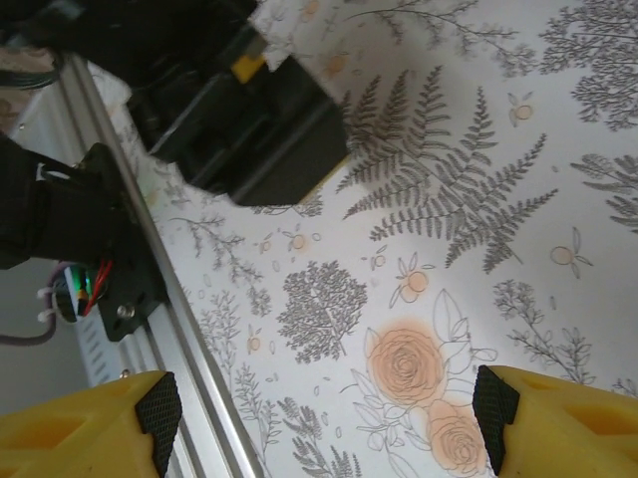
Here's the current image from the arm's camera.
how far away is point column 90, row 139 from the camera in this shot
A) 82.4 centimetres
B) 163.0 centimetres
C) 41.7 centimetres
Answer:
C
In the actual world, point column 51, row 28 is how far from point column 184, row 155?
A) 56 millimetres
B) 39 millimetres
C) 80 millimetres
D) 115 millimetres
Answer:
A
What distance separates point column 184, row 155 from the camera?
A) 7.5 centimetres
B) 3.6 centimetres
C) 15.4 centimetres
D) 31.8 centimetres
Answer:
C
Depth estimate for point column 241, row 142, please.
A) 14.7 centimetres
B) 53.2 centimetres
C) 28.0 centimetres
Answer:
A
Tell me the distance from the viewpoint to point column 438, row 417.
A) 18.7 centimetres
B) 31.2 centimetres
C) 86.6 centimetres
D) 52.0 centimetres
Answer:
A
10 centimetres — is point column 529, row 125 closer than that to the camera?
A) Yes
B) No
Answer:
B
